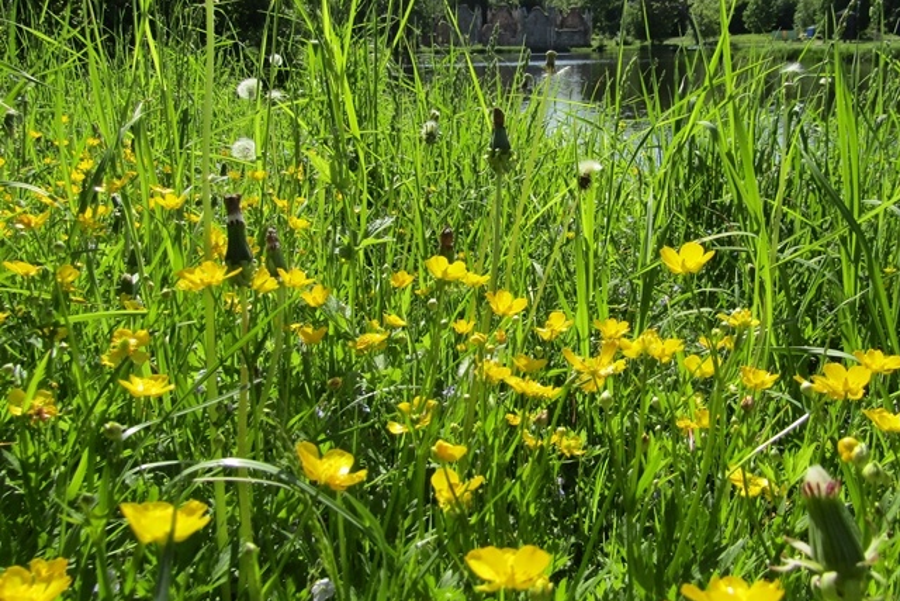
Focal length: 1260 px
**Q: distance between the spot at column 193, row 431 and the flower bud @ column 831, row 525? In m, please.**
0.178

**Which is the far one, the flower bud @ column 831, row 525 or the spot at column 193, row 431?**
spot at column 193, row 431

